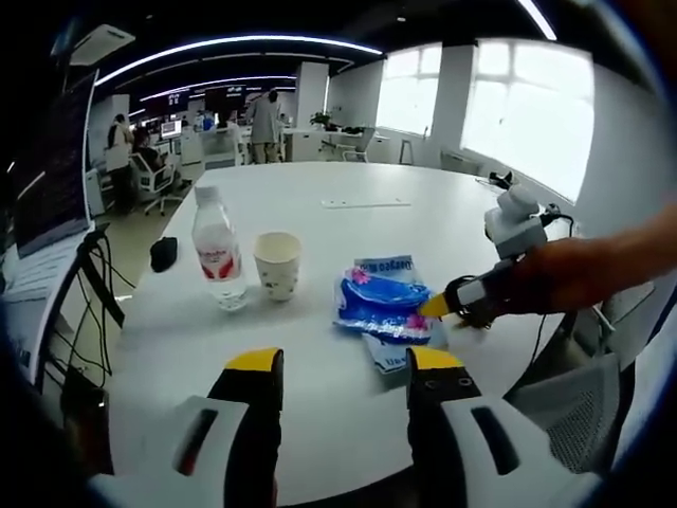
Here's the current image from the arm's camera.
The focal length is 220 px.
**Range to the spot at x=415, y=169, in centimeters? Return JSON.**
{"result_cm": 123}

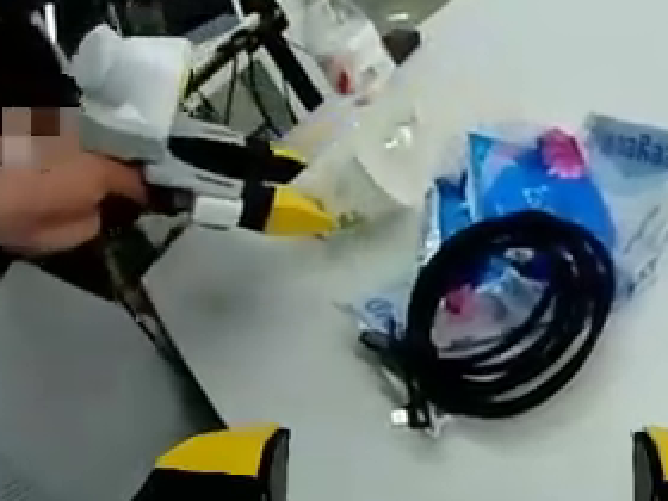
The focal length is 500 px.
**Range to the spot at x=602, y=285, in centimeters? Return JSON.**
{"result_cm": 21}

